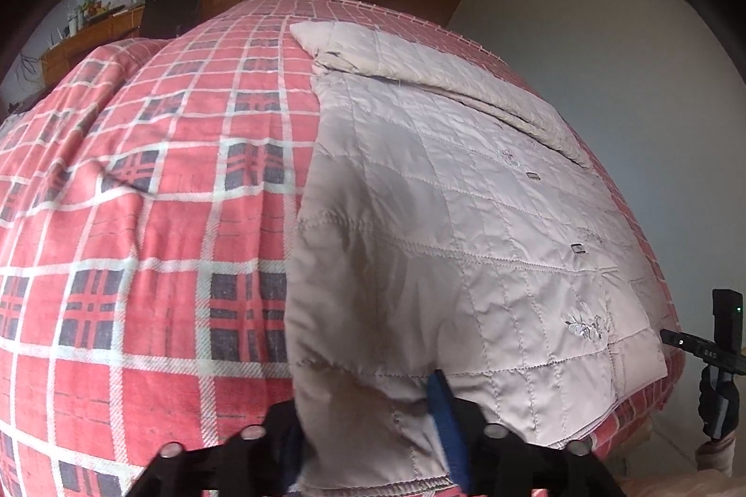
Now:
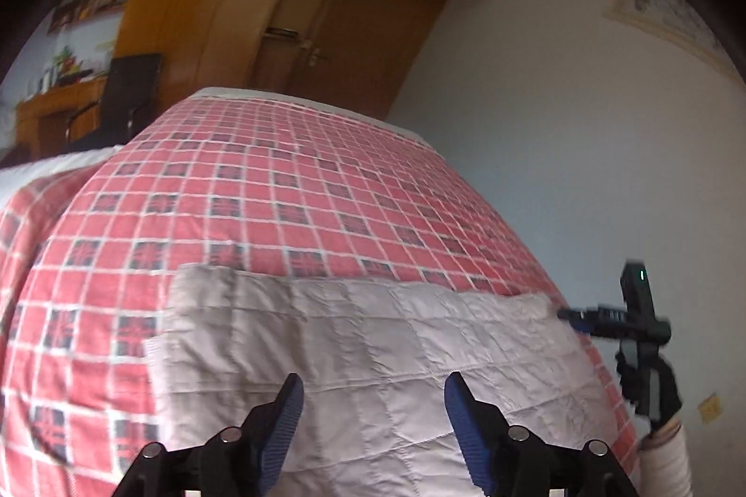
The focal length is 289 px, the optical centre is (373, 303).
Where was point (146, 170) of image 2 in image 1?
[237, 29]
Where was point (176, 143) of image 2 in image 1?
[260, 17]
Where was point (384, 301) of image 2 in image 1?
[486, 118]
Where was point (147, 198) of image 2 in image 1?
[247, 39]
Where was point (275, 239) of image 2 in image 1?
hidden
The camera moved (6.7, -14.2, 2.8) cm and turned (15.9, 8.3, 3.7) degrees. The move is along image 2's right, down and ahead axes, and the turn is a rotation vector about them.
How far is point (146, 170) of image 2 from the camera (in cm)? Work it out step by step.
Same point in image 1: (237, 29)
Lens distortion: too large to triangulate
Depth by eye ~ 32.1 cm
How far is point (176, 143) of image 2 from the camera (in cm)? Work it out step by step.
Same point in image 1: (260, 17)
Lens distortion: too large to triangulate
Depth by eye ~ 39.9 cm
